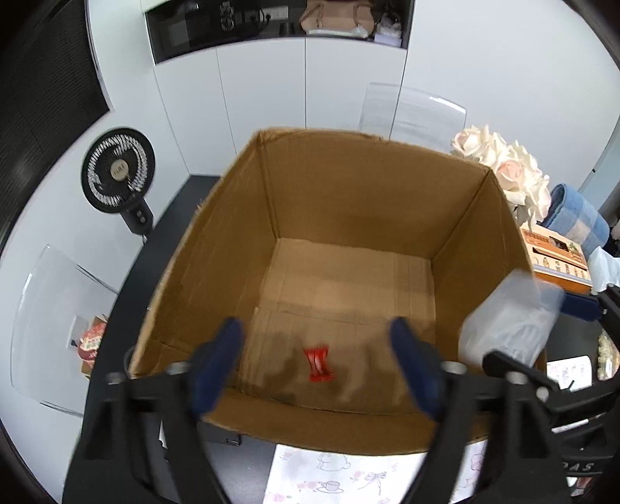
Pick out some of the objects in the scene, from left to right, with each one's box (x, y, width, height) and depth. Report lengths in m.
- cardboard box: [131, 130, 400, 324], 0.404 m
- red food package: [303, 346, 31, 36], 0.292 m
- clear plastic chair: [359, 83, 107, 70], 0.878 m

